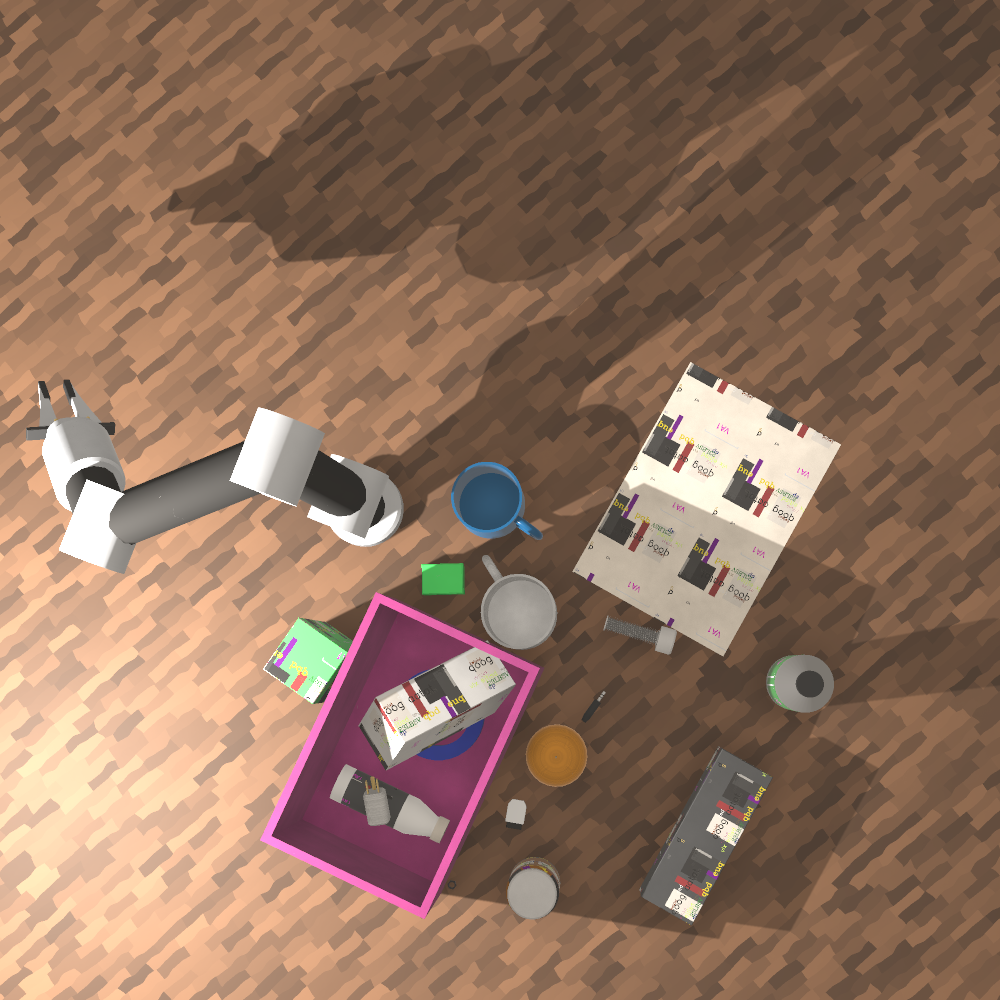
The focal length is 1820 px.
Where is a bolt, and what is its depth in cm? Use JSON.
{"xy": [657, 638], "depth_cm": 218.6}
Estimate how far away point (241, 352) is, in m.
2.27
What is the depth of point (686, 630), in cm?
221.0
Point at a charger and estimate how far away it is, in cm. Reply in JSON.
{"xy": [376, 804], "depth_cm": 213.2}
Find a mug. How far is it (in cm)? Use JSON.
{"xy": [490, 501], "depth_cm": 223.2}
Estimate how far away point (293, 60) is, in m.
2.30
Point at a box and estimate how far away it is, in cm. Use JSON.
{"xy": [435, 705], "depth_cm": 206.0}
